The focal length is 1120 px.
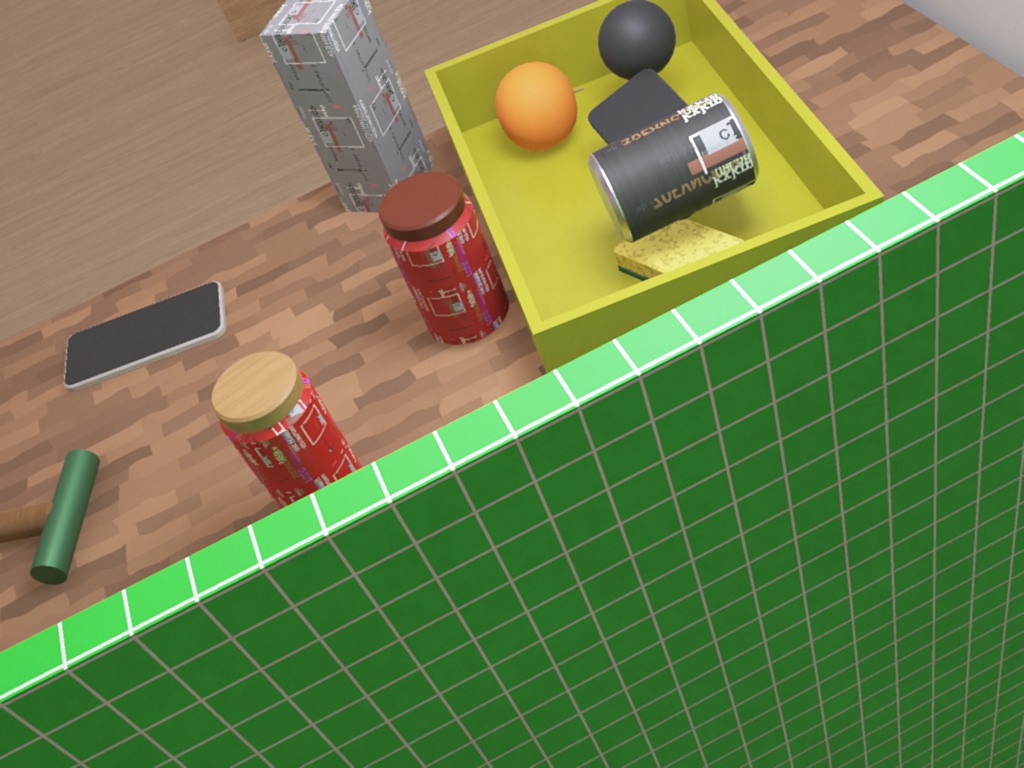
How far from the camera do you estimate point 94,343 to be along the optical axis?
3.341 feet

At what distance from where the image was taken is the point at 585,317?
2.559 feet

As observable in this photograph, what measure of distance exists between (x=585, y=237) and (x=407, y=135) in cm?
20.4

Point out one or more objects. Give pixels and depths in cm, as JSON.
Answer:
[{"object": "ball", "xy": [636, 38], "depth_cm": 93.2}, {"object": "phone", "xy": [145, 336], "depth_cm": 100.5}]

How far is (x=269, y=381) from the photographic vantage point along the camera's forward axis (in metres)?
0.724

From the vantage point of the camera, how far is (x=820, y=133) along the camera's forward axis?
0.834 m

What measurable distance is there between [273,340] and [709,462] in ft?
1.985

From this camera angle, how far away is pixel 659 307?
79.2 cm

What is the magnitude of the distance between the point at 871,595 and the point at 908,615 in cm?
4.5

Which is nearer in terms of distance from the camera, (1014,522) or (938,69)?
(1014,522)

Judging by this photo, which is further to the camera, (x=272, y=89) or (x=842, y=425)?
(x=272, y=89)

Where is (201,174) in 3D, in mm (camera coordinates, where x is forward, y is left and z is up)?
(2676, 740, 500)

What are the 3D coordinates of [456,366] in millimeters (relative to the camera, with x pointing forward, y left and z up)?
(886, 44, 14)

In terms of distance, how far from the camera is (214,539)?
0.836m

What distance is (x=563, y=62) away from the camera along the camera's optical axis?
3.488 ft

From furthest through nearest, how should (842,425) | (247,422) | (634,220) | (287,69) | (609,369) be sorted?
(287,69), (634,220), (247,422), (842,425), (609,369)

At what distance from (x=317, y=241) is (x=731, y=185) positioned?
40.5cm

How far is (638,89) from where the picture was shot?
37.02 inches
